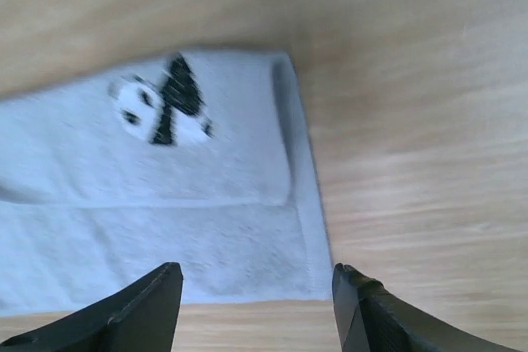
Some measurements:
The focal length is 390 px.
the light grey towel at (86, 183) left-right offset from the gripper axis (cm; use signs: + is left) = 12.1
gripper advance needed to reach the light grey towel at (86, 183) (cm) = 11.5
